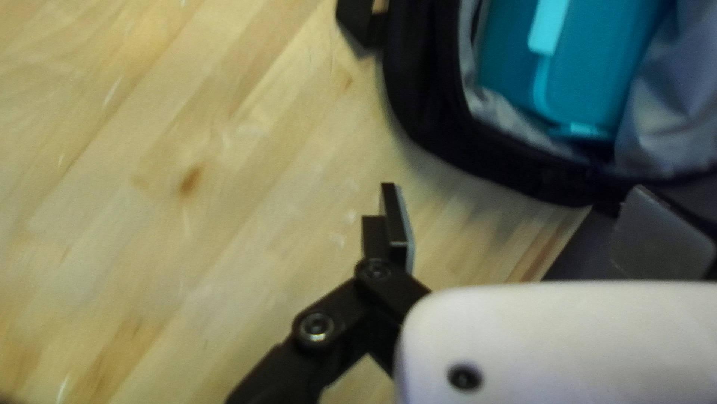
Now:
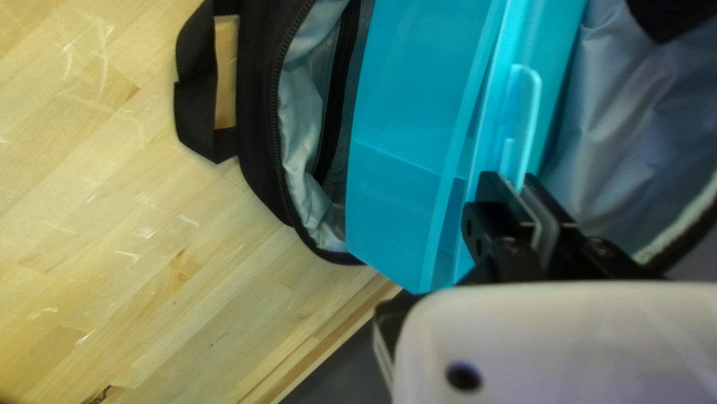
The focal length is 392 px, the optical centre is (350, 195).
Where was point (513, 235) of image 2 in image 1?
on the gripper
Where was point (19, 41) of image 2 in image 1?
[281, 54]
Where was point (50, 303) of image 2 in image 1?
[280, 291]
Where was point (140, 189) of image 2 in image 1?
[346, 174]
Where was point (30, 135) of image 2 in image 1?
[281, 131]
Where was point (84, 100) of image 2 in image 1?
[315, 98]
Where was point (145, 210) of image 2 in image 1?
[348, 195]
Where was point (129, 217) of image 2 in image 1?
[338, 203]
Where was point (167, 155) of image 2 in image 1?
[365, 142]
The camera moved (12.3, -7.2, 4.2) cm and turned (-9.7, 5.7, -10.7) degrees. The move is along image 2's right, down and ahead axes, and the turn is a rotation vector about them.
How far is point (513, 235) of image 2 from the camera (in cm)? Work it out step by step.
Match in image 1: it moves with the camera, so can't triangulate
Estimated depth ≈ 13.0 cm
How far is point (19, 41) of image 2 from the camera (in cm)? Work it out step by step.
Match in image 1: (281, 54)
Lens distortion: small
Corrected for the turn = (281, 54) rotated by (9.7, -5.7, 10.7) degrees = (270, -46)
Disparity in x = 270 − 19 = 251 px
Pixels from centre = 270 − 350 = -80 px
Depth = (focal length × move right − pixels from centre × move ahead) ÷ disparity = (392 × 12.3 − (-80) × 4.2) ÷ 251 = (4821.6 − (-336)) ÷ 251 = 5157.6 ÷ 251 = 20.5 cm
